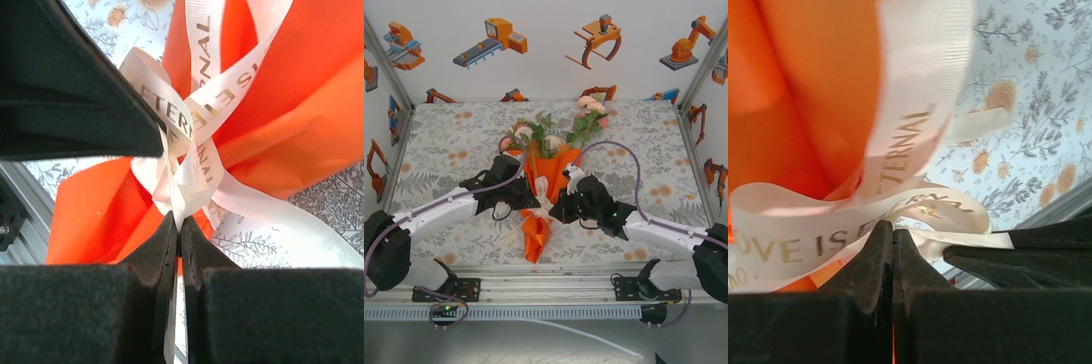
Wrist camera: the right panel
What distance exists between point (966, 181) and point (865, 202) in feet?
0.66

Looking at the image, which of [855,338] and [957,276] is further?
[957,276]

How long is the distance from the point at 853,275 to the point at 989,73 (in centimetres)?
25.4

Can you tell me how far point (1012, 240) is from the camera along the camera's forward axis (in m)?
0.16

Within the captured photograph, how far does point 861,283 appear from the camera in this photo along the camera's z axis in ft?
0.28

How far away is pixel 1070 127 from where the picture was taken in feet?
1.36

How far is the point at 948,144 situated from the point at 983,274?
0.478ft

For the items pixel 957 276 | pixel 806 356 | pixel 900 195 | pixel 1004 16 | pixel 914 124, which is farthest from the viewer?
pixel 957 276

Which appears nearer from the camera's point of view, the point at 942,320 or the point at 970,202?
the point at 942,320

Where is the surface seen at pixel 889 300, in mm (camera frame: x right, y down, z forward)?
(-5, 28, 83)

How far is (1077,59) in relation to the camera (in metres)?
0.38

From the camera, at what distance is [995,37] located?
0.966 feet

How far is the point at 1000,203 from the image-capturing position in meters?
0.37

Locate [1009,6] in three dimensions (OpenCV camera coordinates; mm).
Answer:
(80, -141, 293)

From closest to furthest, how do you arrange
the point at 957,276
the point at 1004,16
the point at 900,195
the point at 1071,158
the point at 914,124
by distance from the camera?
the point at 914,124 → the point at 900,195 → the point at 1004,16 → the point at 957,276 → the point at 1071,158

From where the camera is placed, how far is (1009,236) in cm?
16.3

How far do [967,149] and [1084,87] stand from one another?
0.615 ft

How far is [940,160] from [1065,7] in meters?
0.19

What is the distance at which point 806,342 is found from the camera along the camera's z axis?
0.03m

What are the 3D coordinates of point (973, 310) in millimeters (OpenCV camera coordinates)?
(6, 12, 33)

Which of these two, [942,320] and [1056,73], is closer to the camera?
[942,320]

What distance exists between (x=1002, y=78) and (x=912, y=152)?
0.22 m

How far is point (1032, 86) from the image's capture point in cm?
34.6
